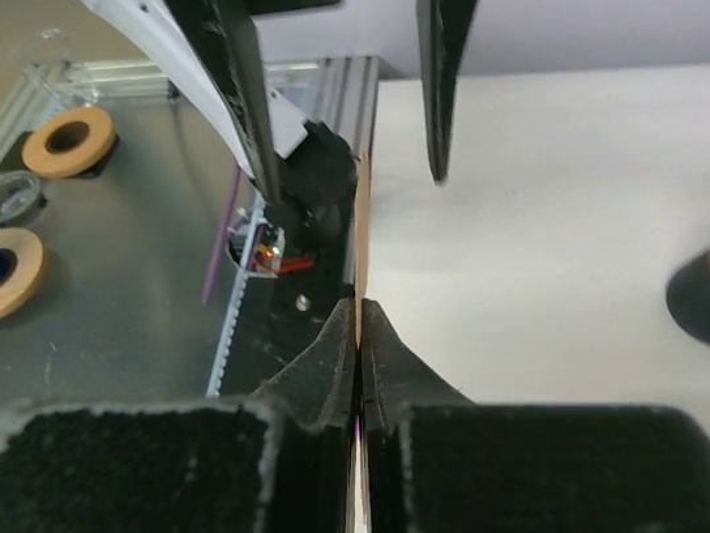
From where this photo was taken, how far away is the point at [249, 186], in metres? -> Depth: 0.625 m.
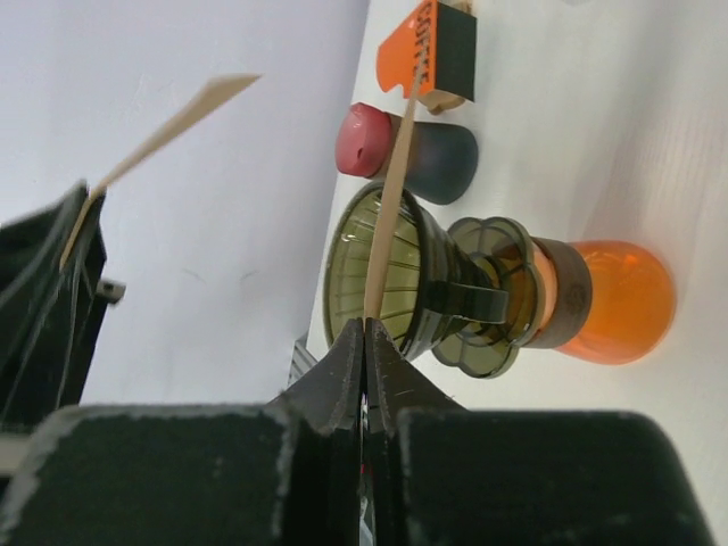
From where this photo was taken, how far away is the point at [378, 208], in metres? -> Depth: 0.254 m.
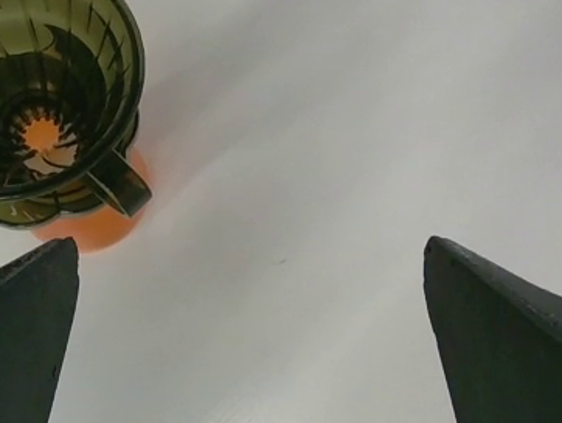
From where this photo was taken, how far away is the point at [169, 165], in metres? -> Depth: 0.431 m.
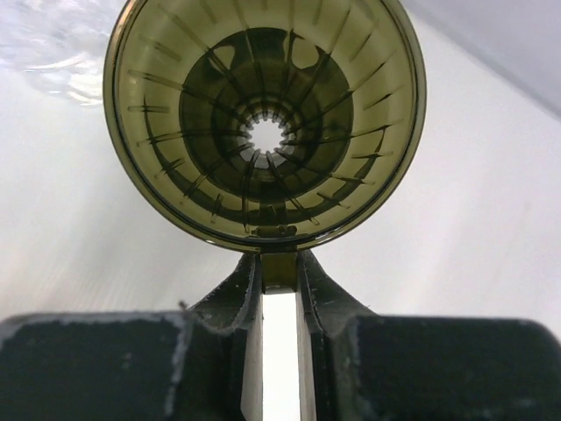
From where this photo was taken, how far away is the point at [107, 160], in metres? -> Depth: 0.253 m.
